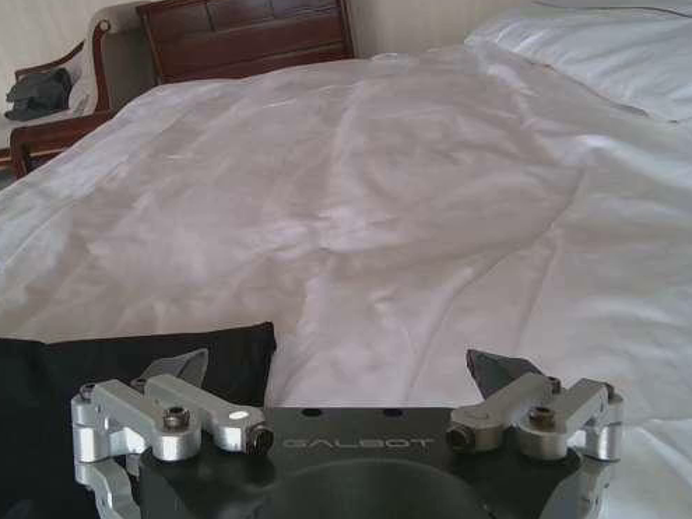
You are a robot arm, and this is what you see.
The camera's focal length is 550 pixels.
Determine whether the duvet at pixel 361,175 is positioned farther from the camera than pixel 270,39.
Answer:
No.
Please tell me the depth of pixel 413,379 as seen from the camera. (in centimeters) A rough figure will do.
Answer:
38 centimeters.
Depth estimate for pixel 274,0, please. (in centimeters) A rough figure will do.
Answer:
288 centimeters.
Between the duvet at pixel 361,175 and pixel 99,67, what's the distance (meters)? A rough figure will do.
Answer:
2.69 meters.
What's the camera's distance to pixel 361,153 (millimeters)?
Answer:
783 millimeters.
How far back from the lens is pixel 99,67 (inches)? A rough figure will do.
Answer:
112 inches.
